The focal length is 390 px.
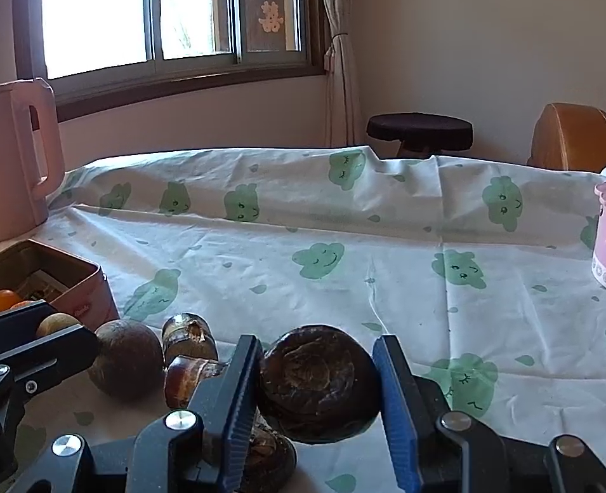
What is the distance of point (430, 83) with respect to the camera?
7.285 ft

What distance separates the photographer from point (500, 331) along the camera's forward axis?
24.0cm

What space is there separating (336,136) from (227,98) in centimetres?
88.0

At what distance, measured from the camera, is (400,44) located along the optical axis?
7.269ft

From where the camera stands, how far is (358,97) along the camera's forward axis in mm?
2374

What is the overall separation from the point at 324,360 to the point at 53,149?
19.79 inches

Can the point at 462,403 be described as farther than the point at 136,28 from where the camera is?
No

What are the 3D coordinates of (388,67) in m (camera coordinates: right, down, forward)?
(0.554, -1.168, 2.316)

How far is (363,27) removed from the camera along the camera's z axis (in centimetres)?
228.5

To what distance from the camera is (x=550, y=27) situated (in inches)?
65.47

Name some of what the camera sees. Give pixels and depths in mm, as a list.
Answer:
- tablecloth (500, 316): 255 mm

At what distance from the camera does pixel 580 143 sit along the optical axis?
0.991m

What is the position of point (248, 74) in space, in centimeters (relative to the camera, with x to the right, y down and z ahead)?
(-27.1, -84.3, 176.8)

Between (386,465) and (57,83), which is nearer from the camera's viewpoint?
(386,465)

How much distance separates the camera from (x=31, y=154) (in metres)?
0.444

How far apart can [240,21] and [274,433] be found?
1.985 meters

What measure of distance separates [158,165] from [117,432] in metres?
0.380

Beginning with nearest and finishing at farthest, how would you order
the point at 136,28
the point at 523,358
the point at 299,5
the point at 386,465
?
the point at 386,465 < the point at 523,358 < the point at 136,28 < the point at 299,5
